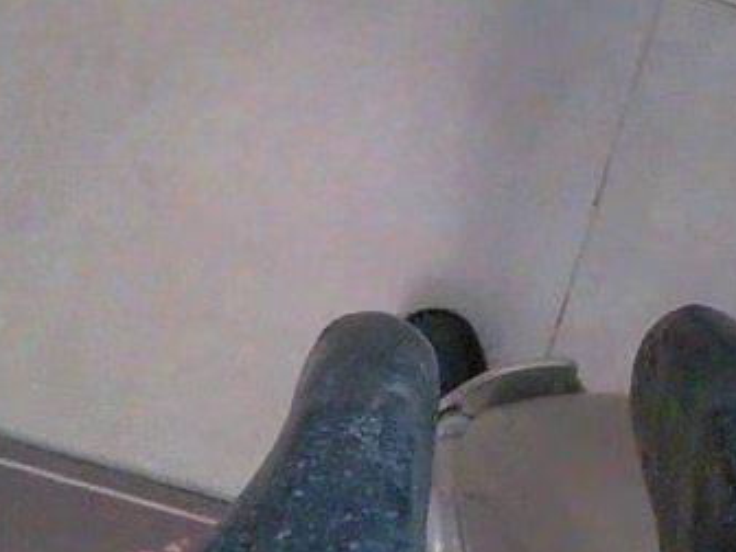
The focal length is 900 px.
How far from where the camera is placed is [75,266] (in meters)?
0.634

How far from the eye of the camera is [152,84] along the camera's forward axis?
626 millimetres

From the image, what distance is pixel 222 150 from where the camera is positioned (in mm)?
624

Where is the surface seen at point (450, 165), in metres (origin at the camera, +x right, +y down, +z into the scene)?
(0.058, -0.078, 0.616)

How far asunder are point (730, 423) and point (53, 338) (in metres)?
0.618

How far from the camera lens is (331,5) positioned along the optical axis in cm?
61.0

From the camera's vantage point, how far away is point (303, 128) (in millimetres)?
619

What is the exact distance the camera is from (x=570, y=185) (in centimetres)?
61.2

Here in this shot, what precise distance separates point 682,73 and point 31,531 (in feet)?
1.820

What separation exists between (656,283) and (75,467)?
0.428 m

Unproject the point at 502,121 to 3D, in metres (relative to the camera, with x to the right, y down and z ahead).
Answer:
(0.095, -0.108, 0.611)

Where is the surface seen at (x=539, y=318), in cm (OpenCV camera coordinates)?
(12.2, 3.0, 61.5)

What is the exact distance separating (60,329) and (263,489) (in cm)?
60.4

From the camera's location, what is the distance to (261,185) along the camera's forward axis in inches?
24.53

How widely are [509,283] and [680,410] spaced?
53.9cm

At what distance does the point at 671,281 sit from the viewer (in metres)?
0.607

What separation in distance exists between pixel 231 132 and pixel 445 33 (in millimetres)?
162

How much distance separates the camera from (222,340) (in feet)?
2.060
